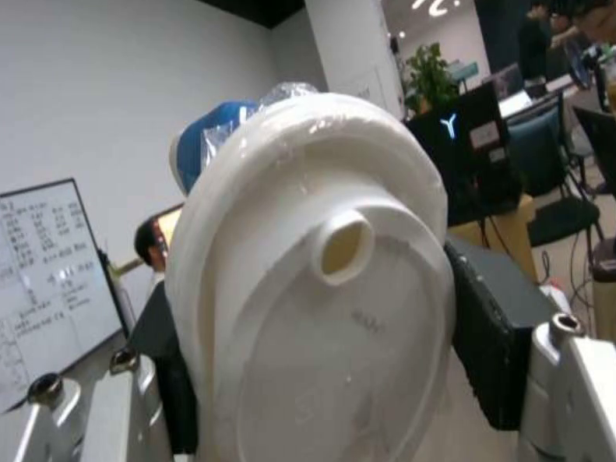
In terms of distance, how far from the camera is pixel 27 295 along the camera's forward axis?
2.153 m

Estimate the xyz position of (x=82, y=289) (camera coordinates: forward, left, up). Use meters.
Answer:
(2.507, 1.528, -0.297)

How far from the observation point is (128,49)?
3.487 meters

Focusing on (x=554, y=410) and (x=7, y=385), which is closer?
(x=554, y=410)

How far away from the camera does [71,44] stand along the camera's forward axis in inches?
116.11

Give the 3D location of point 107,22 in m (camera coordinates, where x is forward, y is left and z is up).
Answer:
(3.339, 1.811, 1.416)

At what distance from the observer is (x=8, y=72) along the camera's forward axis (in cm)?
246.5

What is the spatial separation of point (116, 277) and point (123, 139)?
0.961 metres

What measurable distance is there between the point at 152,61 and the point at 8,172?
5.779 ft

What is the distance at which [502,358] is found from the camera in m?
0.082

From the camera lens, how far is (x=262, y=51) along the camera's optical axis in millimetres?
6021

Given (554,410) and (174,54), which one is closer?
(554,410)

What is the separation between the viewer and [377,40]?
5275 mm

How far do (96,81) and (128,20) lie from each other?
2.544 ft

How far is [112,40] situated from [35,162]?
1285mm

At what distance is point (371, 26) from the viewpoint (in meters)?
5.285

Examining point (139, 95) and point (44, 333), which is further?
point (139, 95)
